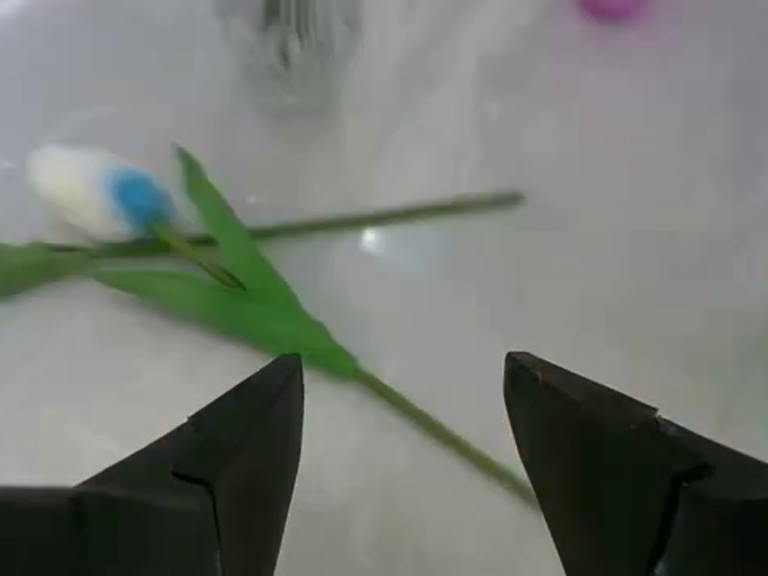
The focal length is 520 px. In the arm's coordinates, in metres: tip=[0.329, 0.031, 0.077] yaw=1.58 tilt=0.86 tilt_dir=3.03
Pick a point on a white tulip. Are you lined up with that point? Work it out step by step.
White tulip: at (93, 186)
Where the gripper would land if it went straight down: (352, 458)
Error right in the image: about -0.095 m
Error up in the image: about 0.084 m
Image right, in the arm's axes = (cos(yaw), sin(yaw)) = (cos(1.58), sin(1.58)) = (-0.009, 1.000)
Image up, in the arm's axes = (-sin(yaw), cos(yaw)) = (-1.000, -0.009)
Move = error right * image right + error up * image up = -0.095 * (-0.009, 1.000) + 0.084 * (-1.000, -0.009) = (-0.083, -0.096) m
New position = tip + move = (0.329, 0.031) + (-0.083, -0.096) = (0.246, -0.065) m
Length of the move = sqrt((-0.083)^2 + (-0.096)^2) = 0.127 m
Lined up (within 0.02 m)? 0.127 >= 0.02, so no
